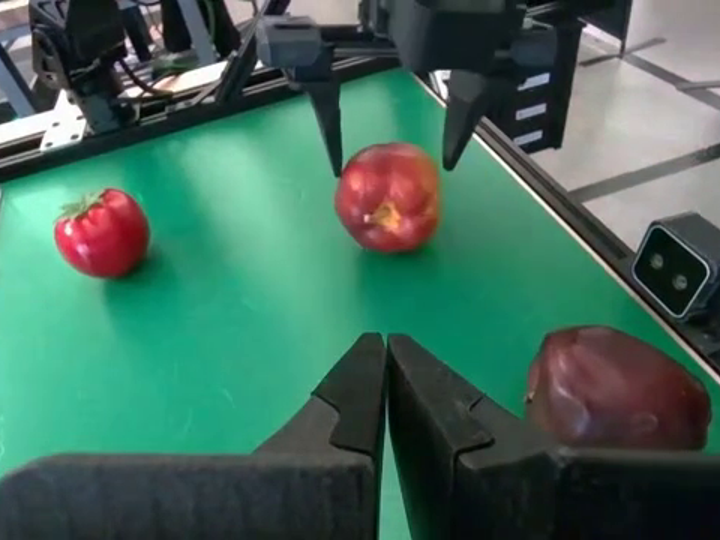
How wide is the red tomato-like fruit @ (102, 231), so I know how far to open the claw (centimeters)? approximately 6.7 centimeters
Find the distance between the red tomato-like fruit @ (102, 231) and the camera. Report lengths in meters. approximately 0.363 meters
